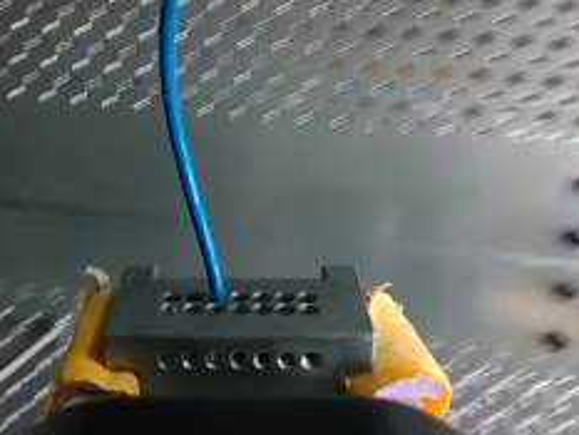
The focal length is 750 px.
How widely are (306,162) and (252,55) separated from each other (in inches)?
2.77

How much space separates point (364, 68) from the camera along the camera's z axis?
434mm

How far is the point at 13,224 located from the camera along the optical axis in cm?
46.5

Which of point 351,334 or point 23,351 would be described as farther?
point 23,351

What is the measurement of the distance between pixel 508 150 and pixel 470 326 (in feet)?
0.345

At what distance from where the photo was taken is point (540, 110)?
430 mm

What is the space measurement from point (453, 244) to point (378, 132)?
0.078 m

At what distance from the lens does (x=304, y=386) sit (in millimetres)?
120

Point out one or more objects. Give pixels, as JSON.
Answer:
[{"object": "blue cable", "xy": [170, 85]}, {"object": "grey connector", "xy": [239, 329]}]

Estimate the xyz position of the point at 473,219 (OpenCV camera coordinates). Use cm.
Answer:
(10.6, 0.1, 44.3)

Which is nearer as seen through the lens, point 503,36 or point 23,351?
point 503,36

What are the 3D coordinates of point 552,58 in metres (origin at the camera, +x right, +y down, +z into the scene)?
(0.143, -0.087, 0.425)

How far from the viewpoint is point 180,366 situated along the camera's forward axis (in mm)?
119

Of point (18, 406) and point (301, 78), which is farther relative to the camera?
point (18, 406)

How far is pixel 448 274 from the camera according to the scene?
1.473 ft

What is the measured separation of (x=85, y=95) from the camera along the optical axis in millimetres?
448

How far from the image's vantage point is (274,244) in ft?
1.489

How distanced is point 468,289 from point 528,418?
3.39 inches
